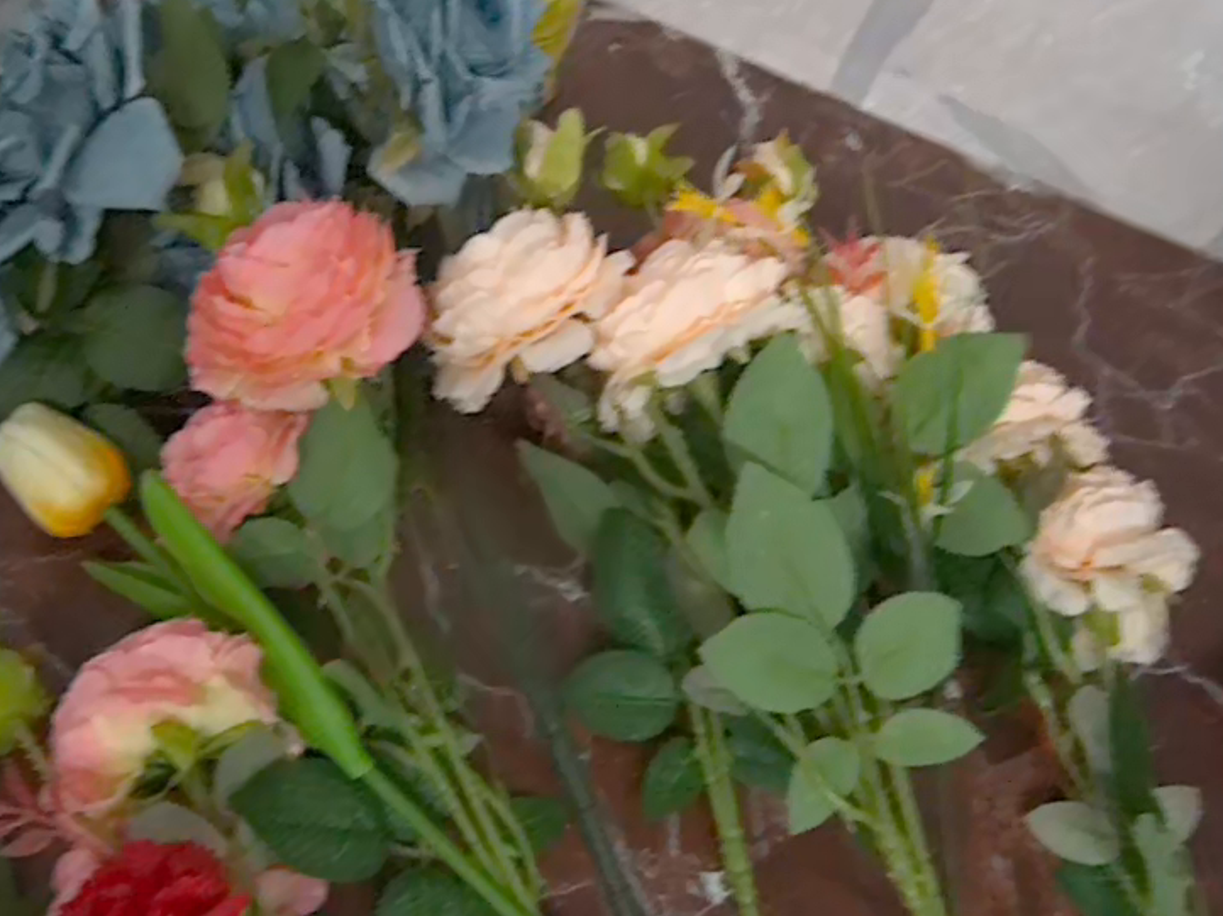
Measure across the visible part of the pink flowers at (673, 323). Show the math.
Actual size ≈ 6.5 cm
Opposite edges: (601, 375), (768, 256)
Apparent size = √((768 − 601)² + (375 − 256)²) = 205 px
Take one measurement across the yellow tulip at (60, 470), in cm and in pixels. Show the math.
Actual size ≈ 4.5 cm
Opposite edges: (8, 414), (106, 518)
Apparent size = √((106 − 8)² + (518 − 414)²) = 143 px
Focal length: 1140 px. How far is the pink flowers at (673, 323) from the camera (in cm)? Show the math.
Depth = focal length × actual size ÷ apparent size = 1140 × 6.5 ÷ 205 = 36.1 cm
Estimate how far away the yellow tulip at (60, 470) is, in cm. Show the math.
Depth = focal length × actual size ÷ apparent size = 1140 × 4.5 ÷ 143 = 35.9 cm
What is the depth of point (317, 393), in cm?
34.6
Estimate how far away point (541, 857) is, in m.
0.38
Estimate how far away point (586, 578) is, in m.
0.43
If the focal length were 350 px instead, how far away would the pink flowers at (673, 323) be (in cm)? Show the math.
Depth = focal length × actual size ÷ apparent size = 350 × 6.5 ÷ 205 = 11.1 cm
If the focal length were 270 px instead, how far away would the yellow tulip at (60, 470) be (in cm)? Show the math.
Depth = focal length × actual size ÷ apparent size = 270 × 4.5 ÷ 143 = 8.5 cm
